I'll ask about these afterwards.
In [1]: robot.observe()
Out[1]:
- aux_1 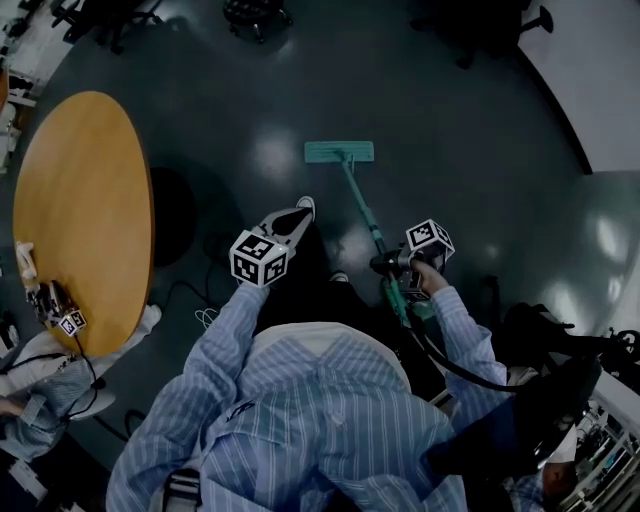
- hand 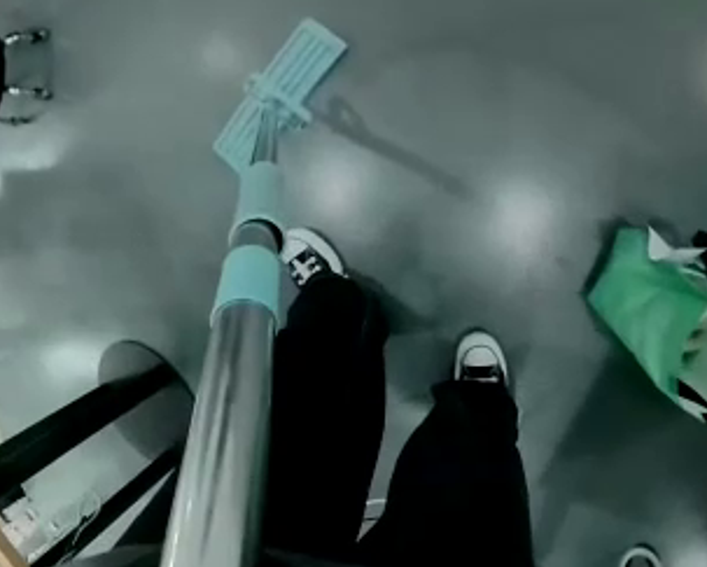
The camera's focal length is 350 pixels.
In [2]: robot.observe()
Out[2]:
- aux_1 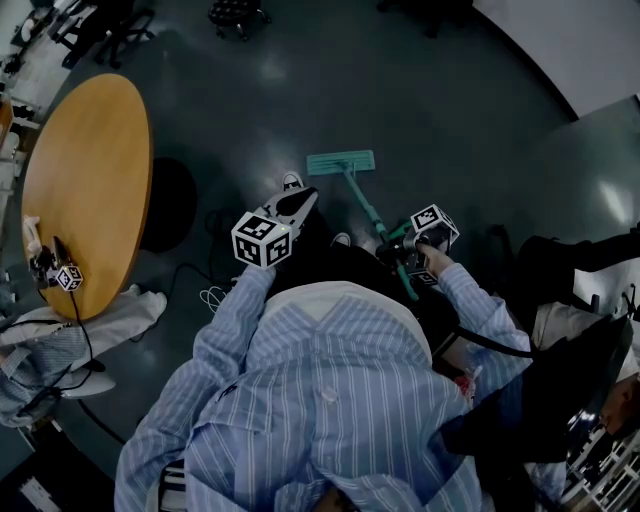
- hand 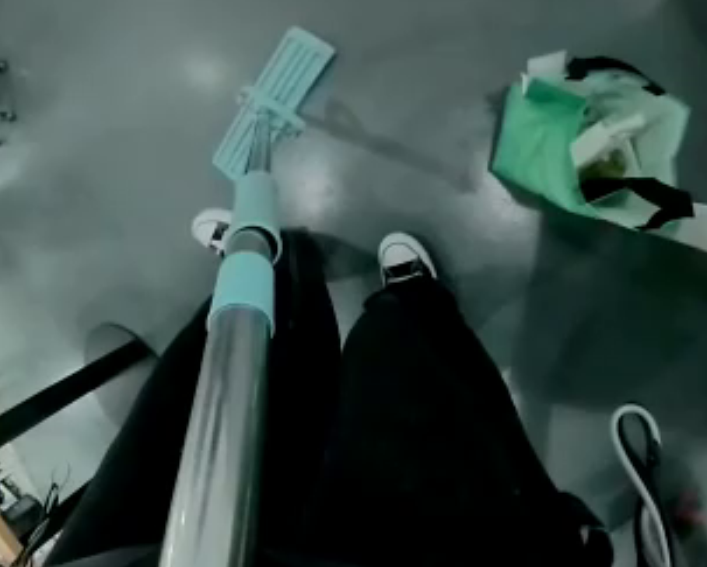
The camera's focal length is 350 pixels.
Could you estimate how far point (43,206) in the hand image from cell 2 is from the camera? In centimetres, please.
100.9 centimetres.

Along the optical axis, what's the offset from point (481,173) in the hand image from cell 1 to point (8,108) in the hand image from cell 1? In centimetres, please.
Point (8,108) in the hand image from cell 1 is farther by 22.3 centimetres.

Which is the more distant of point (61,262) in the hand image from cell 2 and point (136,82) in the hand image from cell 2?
That's point (61,262) in the hand image from cell 2.

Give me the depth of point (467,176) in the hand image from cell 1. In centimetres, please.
71.7 centimetres from the camera.

